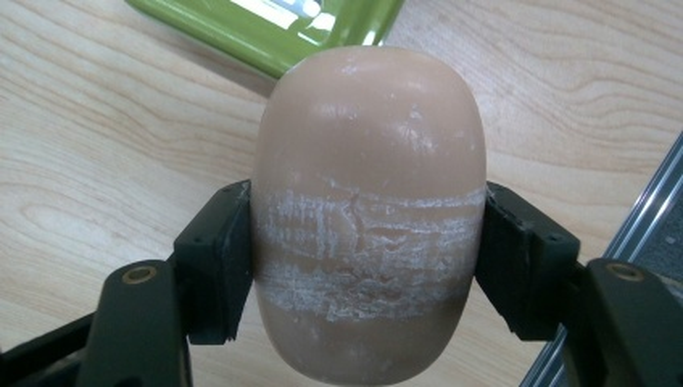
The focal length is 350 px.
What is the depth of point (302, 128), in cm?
6.6
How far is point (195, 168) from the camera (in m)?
0.153
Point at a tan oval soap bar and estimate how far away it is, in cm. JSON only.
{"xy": [368, 181], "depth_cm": 6.4}
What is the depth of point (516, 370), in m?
0.179
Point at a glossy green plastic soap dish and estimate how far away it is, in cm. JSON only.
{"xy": [287, 21], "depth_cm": 13.4}
